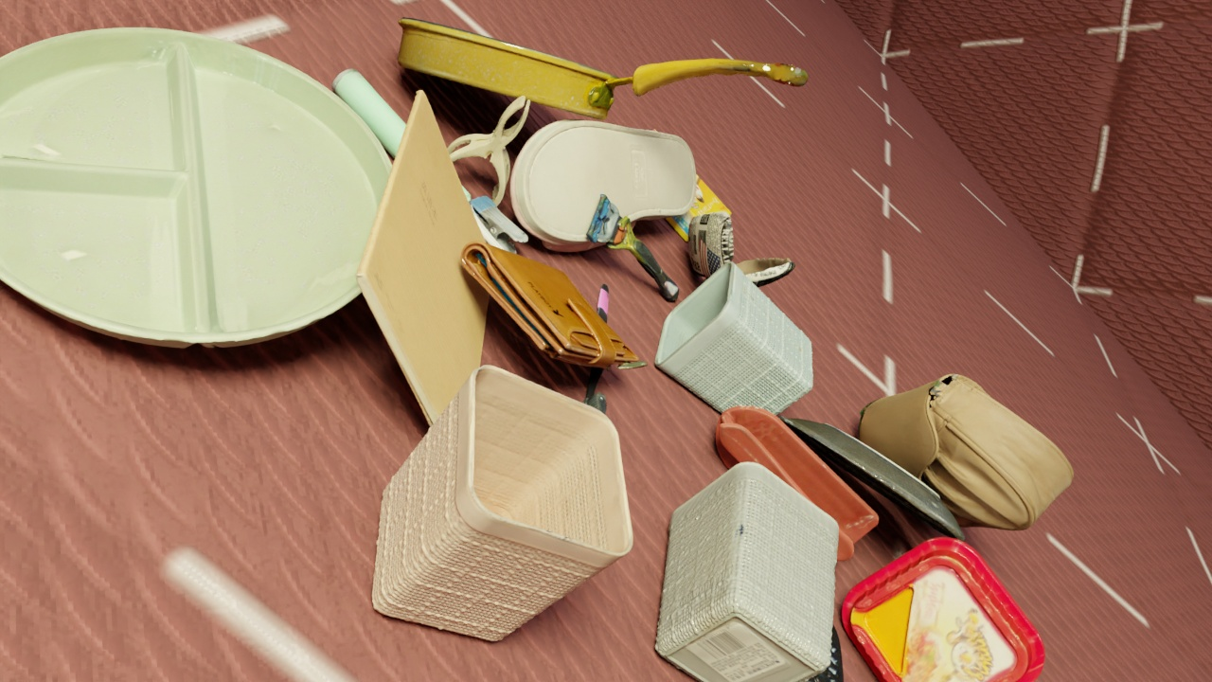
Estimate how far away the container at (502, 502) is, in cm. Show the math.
Edges: (493, 366), (493, 641)
Real size across the line of sight ~ 14.0 cm
Size in pixels = 641 - 366 = 275 px
Focal length ~ 870 px
Distance = focal length * real size / size in pixels = 870 * 14.0 / 275 = 44.3 cm
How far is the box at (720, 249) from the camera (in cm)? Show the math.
Edges: (693, 218), (778, 280)
Real size across the line of sight ~ 10.2 cm
Size in pixels = sqrt((778 - 693)**2 + (280 - 218)**2) = 105 px
Distance = focal length * real size / size in pixels = 870 * 10.2 / 105 = 84.5 cm
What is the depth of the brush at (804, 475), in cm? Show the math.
Edges: (719, 415), (865, 536)
Real size across the line of sight ~ 15.1 cm
Size in pixels = sqrt((865 - 719)**2 + (536 - 415)**2) = 190 px
Distance = focal length * real size / size in pixels = 870 * 15.1 / 190 = 69.1 cm
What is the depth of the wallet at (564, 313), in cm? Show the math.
Edges: (464, 249), (644, 364)
Real size across the line of sight ~ 15.3 cm
Size in pixels = sqrt((644 - 464)**2 + (364 - 249)**2) = 214 px
Distance = focal length * real size / size in pixels = 870 * 15.3 / 214 = 62.2 cm
